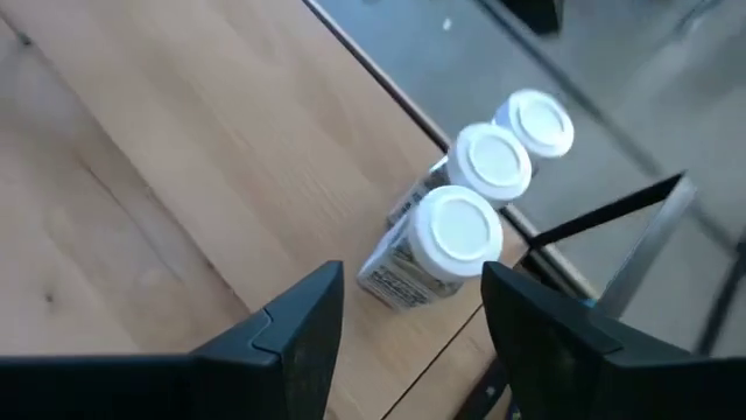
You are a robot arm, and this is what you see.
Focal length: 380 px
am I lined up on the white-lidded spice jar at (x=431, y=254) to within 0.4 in no
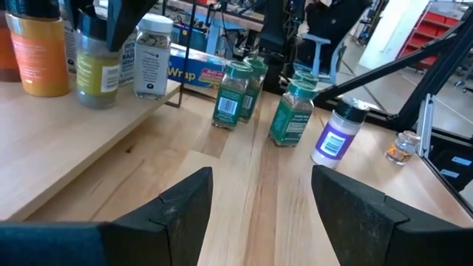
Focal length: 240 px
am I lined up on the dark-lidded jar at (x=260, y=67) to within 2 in yes
